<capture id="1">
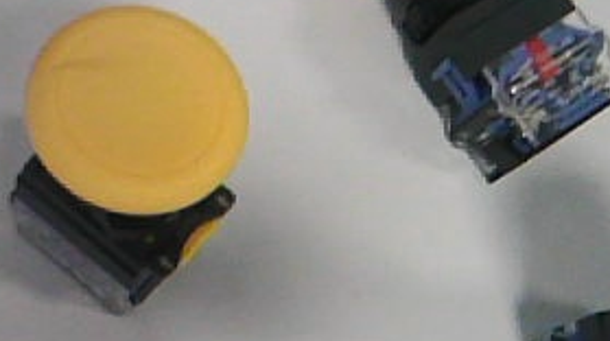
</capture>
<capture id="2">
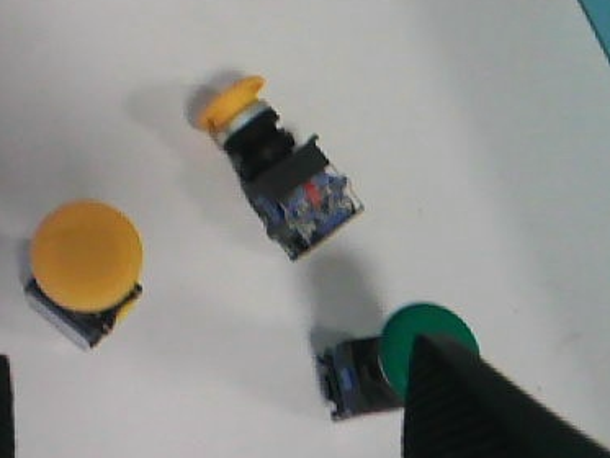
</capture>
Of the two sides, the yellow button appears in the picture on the left.
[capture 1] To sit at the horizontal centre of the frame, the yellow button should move right.
